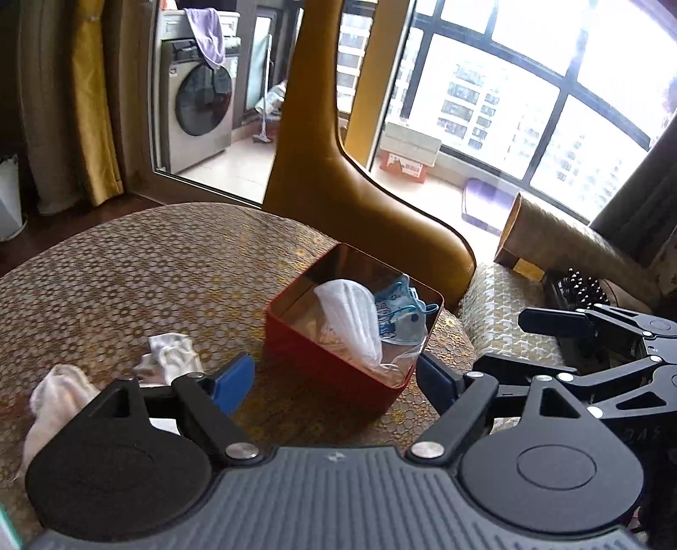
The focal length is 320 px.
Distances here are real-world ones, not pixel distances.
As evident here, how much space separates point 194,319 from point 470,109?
7.996 feet

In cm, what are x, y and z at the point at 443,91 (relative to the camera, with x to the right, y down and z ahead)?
(82.1, -145.1, 198.8)

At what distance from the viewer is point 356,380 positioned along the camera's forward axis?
0.334 m

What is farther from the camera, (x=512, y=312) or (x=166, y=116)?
(x=166, y=116)

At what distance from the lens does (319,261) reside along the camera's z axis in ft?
1.460

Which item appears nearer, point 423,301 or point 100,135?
point 423,301

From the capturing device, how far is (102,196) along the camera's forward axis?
125.1 centimetres

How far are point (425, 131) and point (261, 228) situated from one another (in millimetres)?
1956

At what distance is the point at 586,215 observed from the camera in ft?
6.731

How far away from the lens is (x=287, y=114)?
2.441 ft

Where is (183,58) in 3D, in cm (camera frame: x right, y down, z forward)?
(-80.3, -118.1, 121.6)

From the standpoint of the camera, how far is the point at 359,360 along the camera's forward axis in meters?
0.352

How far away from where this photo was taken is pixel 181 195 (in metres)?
1.367

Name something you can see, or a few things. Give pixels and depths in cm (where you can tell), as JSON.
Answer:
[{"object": "blue-patterned cloth", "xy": [400, 313], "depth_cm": 41.1}, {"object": "table", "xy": [127, 275], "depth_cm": 42.8}, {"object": "patterned seat cushion", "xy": [504, 309], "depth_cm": 62.3}, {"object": "pale pink-white cloth", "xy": [55, 402]}, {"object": "white sock", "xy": [172, 358], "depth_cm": 32.4}, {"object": "red square tin", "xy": [322, 364], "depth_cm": 35.1}]

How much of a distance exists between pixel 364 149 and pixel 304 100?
12.56 inches

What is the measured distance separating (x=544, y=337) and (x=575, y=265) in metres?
0.266

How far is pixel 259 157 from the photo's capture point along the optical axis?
2.064 m

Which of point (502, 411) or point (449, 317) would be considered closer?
point (502, 411)
